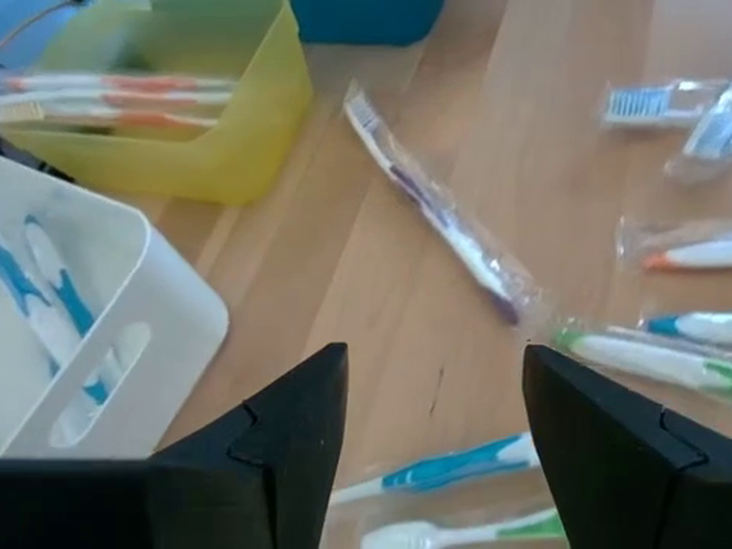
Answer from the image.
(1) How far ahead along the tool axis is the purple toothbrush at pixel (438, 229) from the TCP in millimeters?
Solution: 161 millimeters
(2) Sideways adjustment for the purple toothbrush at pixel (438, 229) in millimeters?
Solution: 16 millimeters to the right
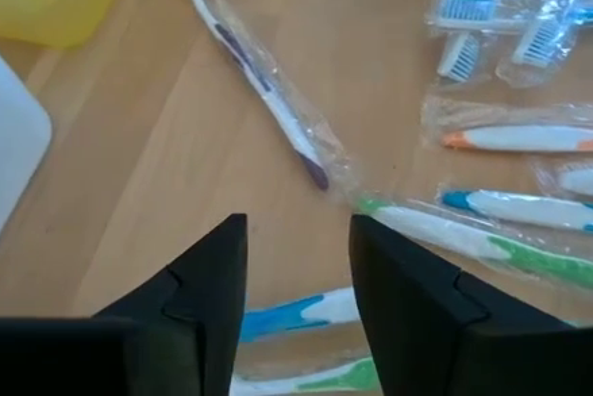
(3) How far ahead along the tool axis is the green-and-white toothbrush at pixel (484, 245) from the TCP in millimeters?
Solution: 74 millimeters
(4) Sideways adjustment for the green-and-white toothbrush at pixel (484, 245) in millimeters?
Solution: 92 millimeters to the right
